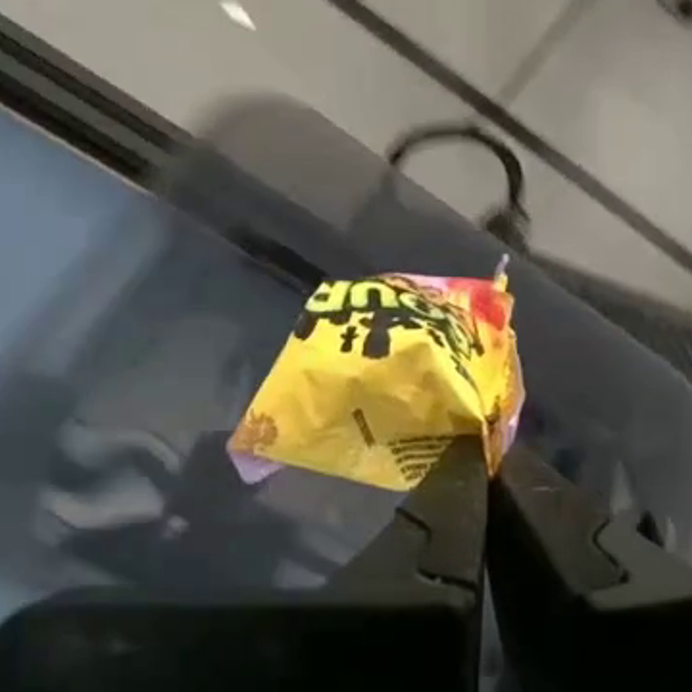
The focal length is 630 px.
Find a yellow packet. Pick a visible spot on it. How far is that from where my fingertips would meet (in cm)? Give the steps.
Where the fingertips would meet: pixel (489, 457), depth ≈ 10.9 cm
Yellow packet: pixel (393, 381), depth ≈ 10.4 cm
Forward = object depth - fingertip depth = 10.4 - 10.9 = -0.5 cm
Right of the fingertips ≈ -1.7 cm
Down from the fingertips ≈ -1.3 cm
Distance = √(forward² + right² + down²) = √((-0.5)² + (-1.7)² + (-1.3)²) = 2.2 cm
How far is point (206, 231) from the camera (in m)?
0.24
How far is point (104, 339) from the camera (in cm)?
20.8
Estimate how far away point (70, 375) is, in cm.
20.0
